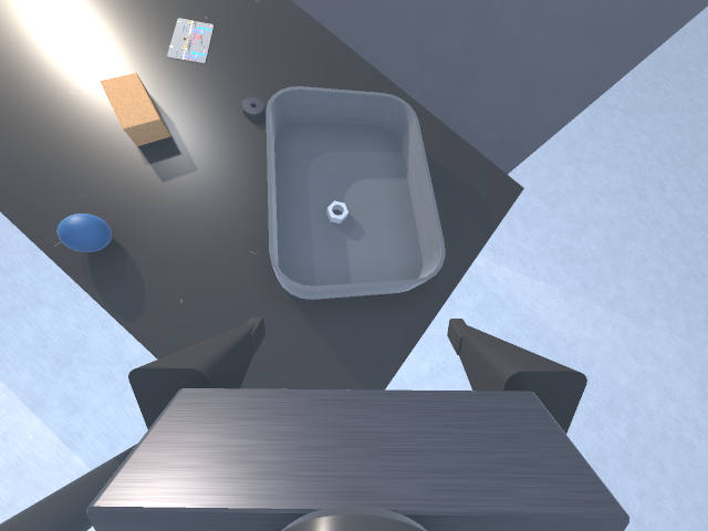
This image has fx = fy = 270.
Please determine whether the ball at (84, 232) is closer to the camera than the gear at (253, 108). Yes.
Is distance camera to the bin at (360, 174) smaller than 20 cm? No.
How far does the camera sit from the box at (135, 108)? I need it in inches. It's about 13.4 in away.
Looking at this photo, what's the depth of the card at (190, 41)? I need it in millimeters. The card at (190, 41) sits about 423 mm away.
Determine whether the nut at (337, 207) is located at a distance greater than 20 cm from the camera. Yes.
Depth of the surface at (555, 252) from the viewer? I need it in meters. Maybe 1.313 m.
